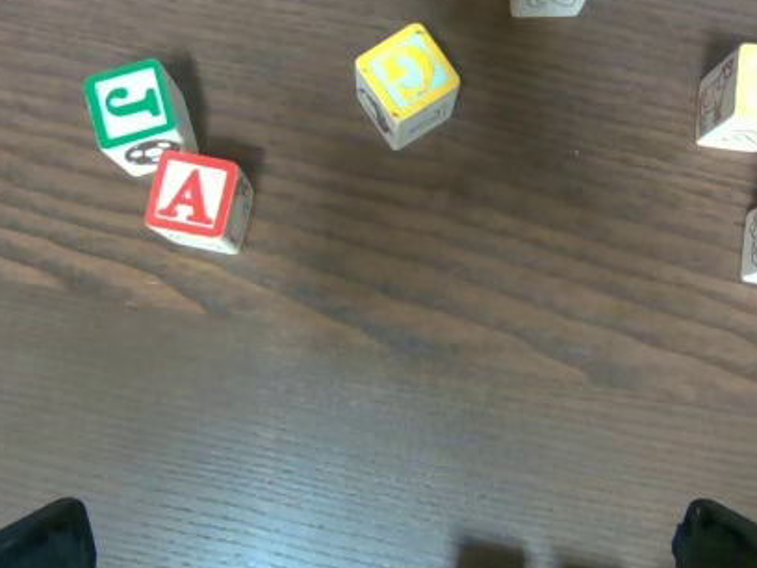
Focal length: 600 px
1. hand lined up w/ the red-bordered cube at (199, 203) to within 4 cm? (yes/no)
no
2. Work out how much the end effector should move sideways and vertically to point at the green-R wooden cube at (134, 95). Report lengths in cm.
9.2 cm to the left; 5.0 cm up
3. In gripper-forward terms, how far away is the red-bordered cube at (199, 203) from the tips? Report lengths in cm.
14.8 cm
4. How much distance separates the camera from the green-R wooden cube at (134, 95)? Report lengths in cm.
22.6 cm
